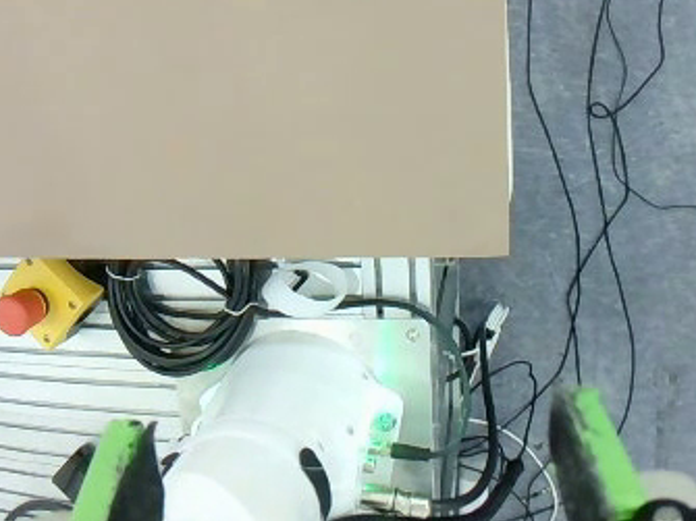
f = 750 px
more distant: point column 198, row 459 or point column 154, row 362 = point column 154, row 362
depth excess of point column 593, row 347 over point column 337, row 351 = 73.5 centimeters
camera proximity point column 300, row 306 vs point column 55, row 77 = point column 55, row 77
point column 354, row 416 camera distance = 59.0 centimeters
Distance (point column 198, row 459, point column 337, row 351) = 20.4 centimeters
line length point column 354, row 416 to point column 300, row 306 = 10.2 centimeters
est. distance point column 154, row 362 to point column 55, row 77 = 27.3 centimeters
